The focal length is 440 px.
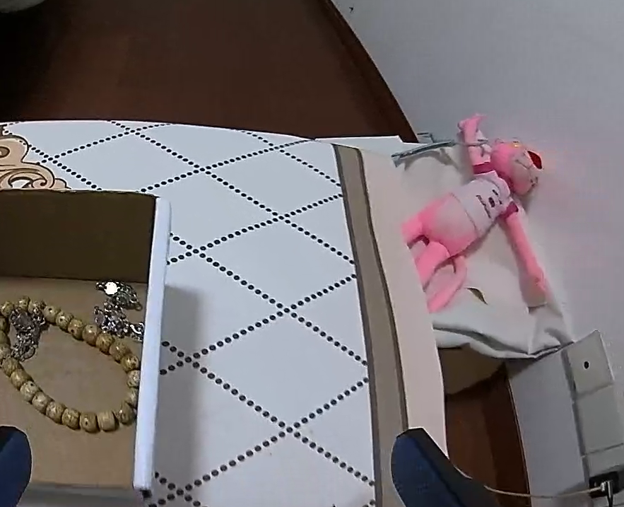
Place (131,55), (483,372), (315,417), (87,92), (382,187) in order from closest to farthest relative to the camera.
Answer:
(315,417) → (382,187) → (483,372) → (87,92) → (131,55)

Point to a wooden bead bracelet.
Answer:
[71,370]

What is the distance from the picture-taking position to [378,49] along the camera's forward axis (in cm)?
122.7

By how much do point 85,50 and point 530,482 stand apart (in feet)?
4.875

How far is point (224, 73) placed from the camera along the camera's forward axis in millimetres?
1126

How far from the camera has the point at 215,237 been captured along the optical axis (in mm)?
259

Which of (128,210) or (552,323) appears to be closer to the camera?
(128,210)

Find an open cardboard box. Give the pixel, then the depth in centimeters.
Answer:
(146, 363), 13.3 centimeters

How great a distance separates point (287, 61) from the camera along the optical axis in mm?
1258

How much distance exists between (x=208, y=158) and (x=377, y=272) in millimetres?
139

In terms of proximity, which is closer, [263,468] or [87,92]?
[263,468]

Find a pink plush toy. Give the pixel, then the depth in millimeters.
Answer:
[475,208], 664 millimeters

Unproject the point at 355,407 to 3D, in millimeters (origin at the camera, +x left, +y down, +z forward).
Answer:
(-26, 82, 226)

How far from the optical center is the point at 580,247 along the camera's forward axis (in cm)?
59.8

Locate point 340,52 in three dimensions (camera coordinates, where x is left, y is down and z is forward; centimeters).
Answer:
(-13.0, -69.2, 140.5)

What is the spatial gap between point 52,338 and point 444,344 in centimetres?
46.8

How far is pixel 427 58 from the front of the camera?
98.6cm

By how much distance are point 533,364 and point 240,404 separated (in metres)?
0.648

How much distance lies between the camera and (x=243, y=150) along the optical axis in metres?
0.310

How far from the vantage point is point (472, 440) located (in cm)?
72.4
